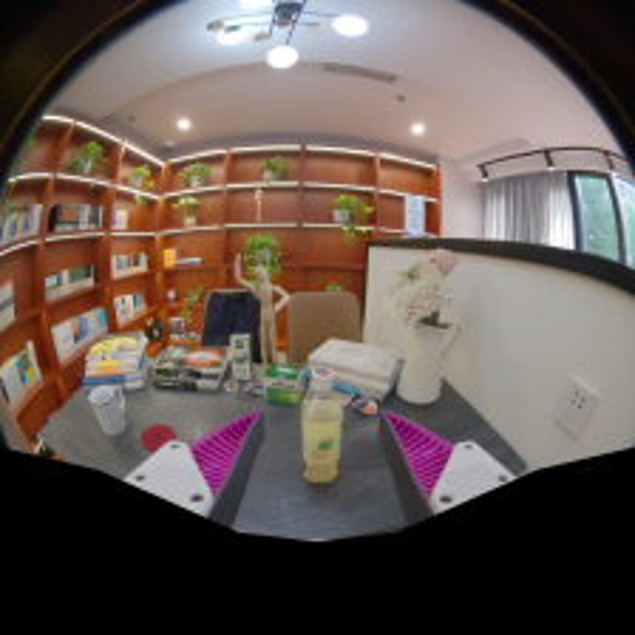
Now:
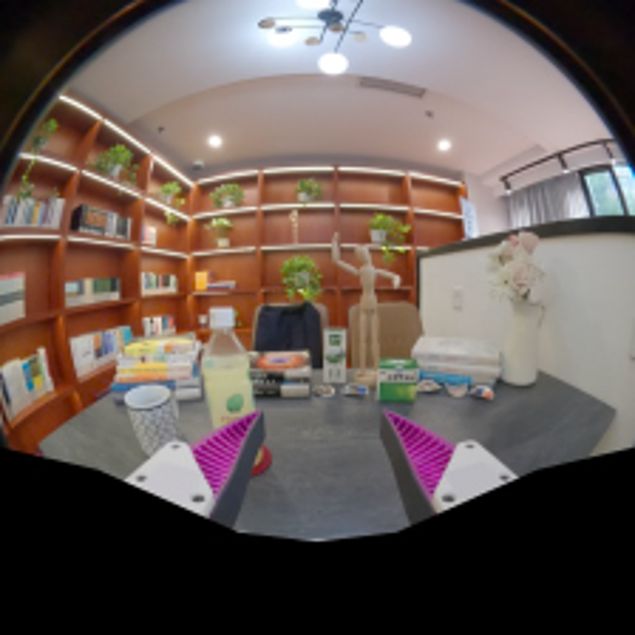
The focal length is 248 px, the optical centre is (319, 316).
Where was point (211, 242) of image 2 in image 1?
[179, 220]
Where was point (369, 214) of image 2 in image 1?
[334, 193]
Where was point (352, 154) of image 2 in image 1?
[321, 133]
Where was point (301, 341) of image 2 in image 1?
[243, 327]
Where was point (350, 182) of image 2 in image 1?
[317, 161]
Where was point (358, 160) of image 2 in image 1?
[326, 139]
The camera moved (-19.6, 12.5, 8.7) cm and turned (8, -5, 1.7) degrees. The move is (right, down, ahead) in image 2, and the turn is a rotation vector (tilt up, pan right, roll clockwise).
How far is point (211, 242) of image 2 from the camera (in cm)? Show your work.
Same point in image 1: (179, 220)
Lens distortion: too large to triangulate
Depth: about 255.2 cm
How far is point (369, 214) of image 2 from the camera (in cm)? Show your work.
Same point in image 1: (334, 193)
Lens distortion: too large to triangulate
Depth: about 249.9 cm
